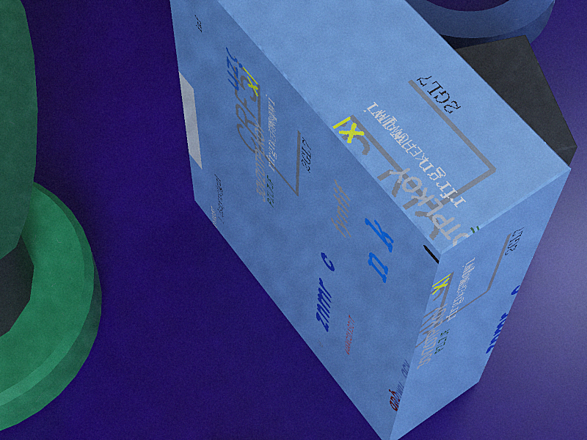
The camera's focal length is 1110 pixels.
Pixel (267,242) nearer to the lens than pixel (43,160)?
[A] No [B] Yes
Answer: B
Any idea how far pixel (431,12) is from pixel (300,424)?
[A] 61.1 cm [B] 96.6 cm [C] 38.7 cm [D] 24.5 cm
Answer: D
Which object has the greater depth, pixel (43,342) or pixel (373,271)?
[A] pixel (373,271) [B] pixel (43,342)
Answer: B
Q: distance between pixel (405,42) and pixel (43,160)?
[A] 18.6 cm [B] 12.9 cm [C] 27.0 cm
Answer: C
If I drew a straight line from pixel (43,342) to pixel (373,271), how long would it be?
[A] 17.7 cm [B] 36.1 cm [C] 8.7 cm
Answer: A
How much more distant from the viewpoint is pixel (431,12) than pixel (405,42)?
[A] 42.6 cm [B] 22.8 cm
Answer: B
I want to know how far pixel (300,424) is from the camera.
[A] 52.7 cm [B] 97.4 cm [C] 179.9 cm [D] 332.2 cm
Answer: A
